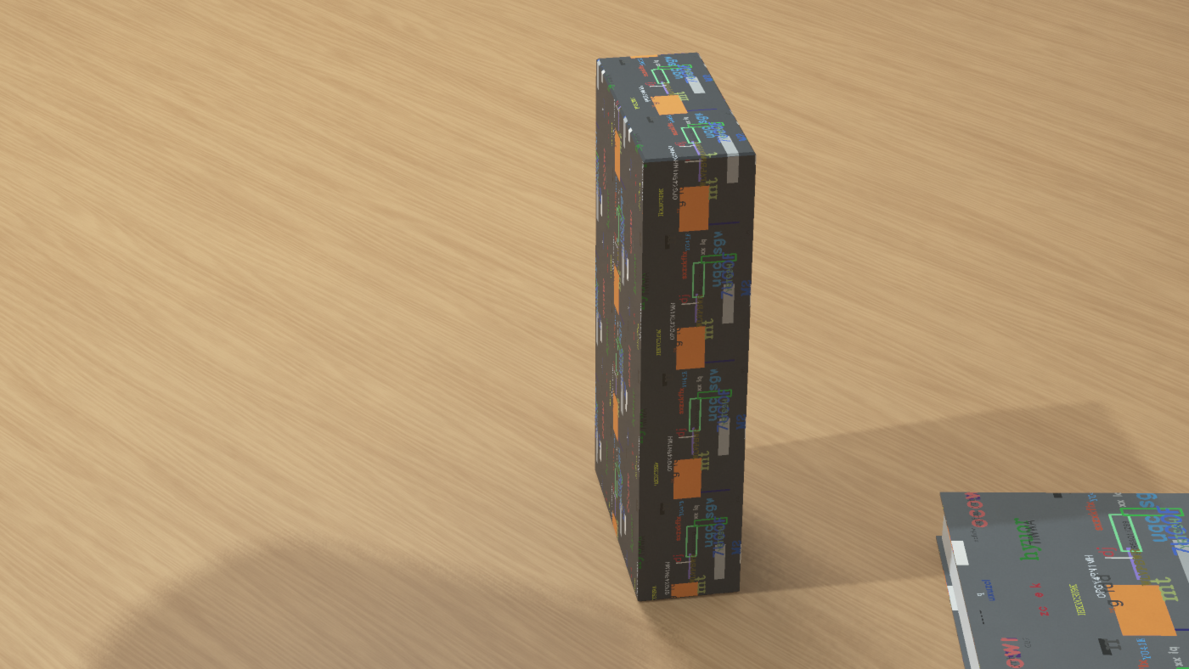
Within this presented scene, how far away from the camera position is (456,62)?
128.8cm

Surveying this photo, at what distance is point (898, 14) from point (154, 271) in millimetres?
505

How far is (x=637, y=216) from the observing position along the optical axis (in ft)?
2.52

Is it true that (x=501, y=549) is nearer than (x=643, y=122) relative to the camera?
No

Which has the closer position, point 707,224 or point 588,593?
point 707,224

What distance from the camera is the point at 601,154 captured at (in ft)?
2.73

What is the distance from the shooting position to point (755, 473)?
910 millimetres

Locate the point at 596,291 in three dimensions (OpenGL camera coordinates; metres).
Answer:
(0.001, 0.016, -0.870)

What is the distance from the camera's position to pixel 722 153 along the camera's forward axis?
754 mm

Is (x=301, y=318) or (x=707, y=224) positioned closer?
(x=707, y=224)

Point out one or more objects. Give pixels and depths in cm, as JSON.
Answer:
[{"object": "box", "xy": [672, 321], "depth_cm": 77.9}]

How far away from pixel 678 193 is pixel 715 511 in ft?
0.41

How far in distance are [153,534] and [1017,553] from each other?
31.9 centimetres

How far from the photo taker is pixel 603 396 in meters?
0.87

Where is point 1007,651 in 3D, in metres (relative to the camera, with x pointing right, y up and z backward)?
(0.138, -0.106, -0.773)

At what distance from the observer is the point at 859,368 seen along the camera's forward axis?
3.229 ft

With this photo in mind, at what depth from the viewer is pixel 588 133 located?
47.31 inches

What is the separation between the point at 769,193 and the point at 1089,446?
26.5cm
